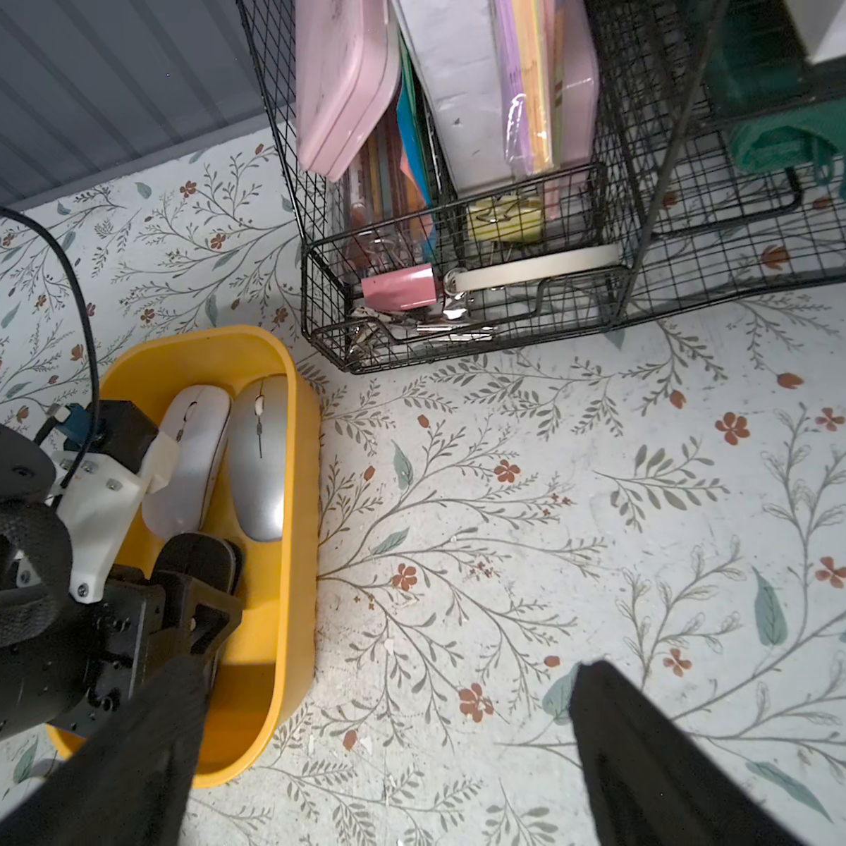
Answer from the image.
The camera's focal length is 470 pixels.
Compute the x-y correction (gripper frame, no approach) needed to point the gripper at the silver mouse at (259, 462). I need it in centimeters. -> left: 9.5, down: 8.7
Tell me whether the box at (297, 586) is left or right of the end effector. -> left
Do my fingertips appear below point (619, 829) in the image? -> no
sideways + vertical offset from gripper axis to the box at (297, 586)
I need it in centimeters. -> left: 5.7, down: 12.0
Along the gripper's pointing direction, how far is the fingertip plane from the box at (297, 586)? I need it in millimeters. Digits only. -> 143
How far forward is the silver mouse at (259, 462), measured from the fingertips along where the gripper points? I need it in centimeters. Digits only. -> 21.6
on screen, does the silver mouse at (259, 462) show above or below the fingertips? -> above
